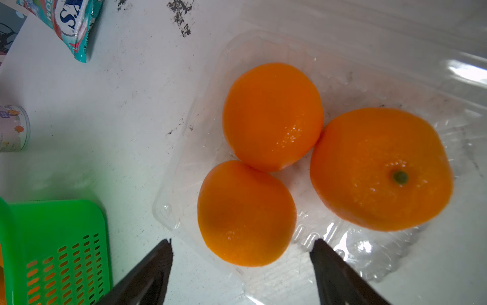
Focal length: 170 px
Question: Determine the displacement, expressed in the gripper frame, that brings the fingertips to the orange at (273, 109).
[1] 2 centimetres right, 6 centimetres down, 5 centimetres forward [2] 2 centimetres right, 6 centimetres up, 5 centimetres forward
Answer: 2

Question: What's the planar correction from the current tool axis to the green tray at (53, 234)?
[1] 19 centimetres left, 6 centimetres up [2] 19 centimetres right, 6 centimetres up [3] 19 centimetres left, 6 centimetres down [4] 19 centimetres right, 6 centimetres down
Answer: 3

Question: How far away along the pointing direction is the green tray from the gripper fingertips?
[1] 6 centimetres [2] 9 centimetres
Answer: 1

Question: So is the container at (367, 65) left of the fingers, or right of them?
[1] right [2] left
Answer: 1

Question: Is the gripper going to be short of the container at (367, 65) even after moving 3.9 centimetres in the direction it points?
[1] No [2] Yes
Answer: 2

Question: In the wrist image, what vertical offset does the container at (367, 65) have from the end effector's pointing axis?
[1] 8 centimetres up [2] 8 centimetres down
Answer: 1

